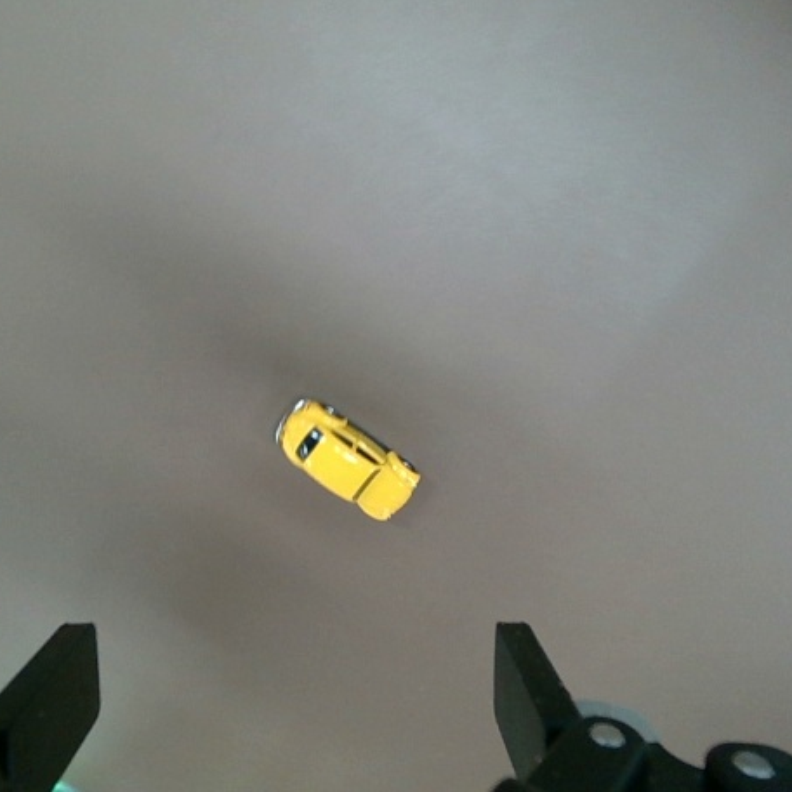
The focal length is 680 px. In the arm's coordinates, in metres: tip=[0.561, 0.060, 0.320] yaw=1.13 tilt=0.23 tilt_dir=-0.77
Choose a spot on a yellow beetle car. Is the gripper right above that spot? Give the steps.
Yellow beetle car: at (322, 443)
Going straight down, the gripper lands at: (359, 331)
Gap right in the image ≈ -0.024 m
Gap up in the image ≈ -0.072 m
Image right, in the arm's axes = (cos(yaw), sin(yaw)) = (cos(1.13), sin(1.13)) = (0.427, 0.904)
Image up, in the arm's axes = (-sin(yaw), cos(yaw)) = (-0.904, 0.427)
Move = gap right * image right + gap up * image up = -0.024 * (0.427, 0.904) + (-0.072) * (-0.904, 0.427) = (0.055, -0.052) m
Goal = tip + move = (0.561, 0.060) + (0.055, -0.052) = (0.616, 0.008) m
Distance to move = sqrt(0.055^2 + (-0.052)^2) = 0.076 m
Lined up (within 0.02 m)? 0.076 >= 0.02, so no
